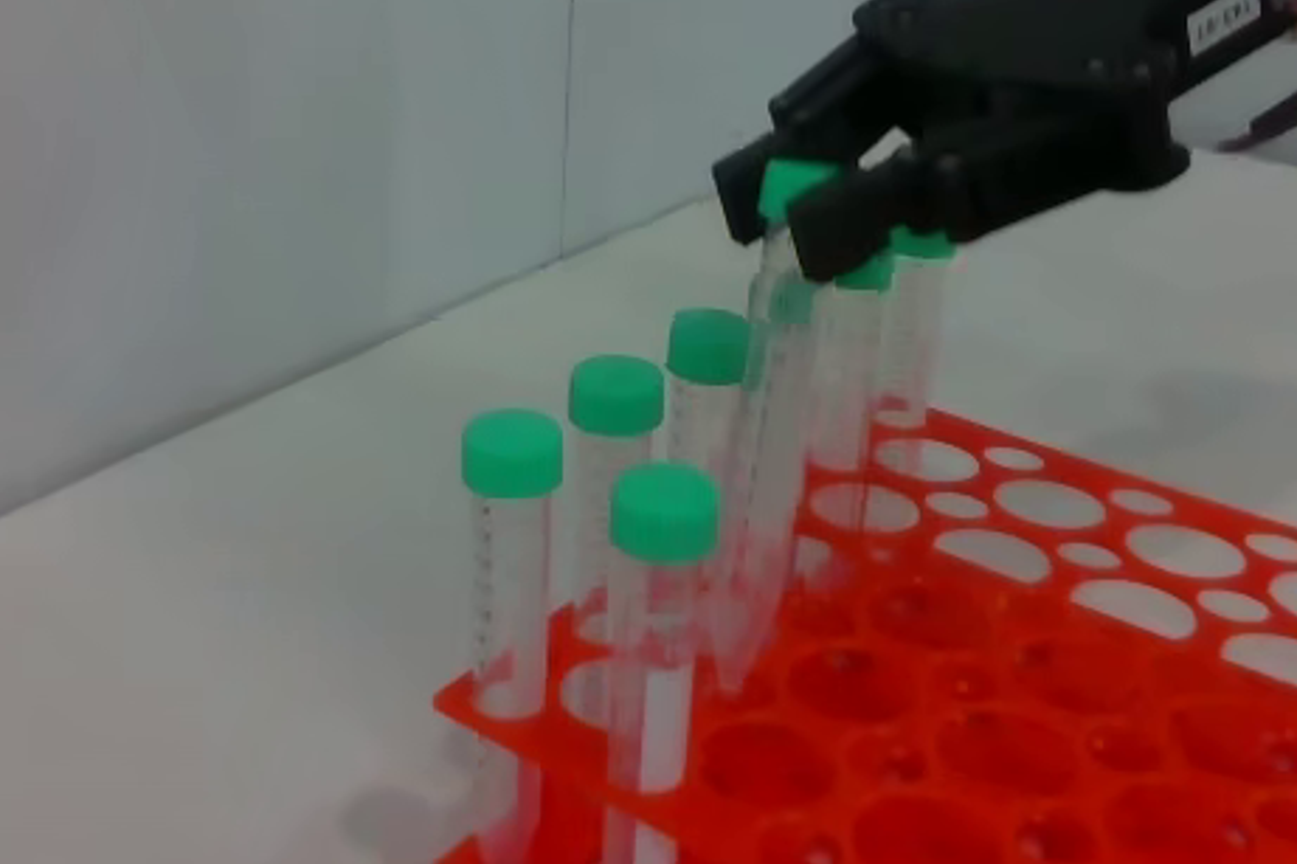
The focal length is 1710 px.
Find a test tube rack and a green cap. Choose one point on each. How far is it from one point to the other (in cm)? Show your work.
Test tube rack: pixel (1090, 707), depth ≈ 39.2 cm
Green cap: pixel (665, 505), depth ≈ 32.5 cm
Gap across the image ≈ 11.5 cm
Depth gap = 39.2 - 32.5 = 6.7 cm
Straight-line distance = √(gap across the image² + depth gap²) = √(11.5² + 6.7²) = 13.3 cm
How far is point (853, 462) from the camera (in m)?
0.47
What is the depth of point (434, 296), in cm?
67.9
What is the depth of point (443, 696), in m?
0.37
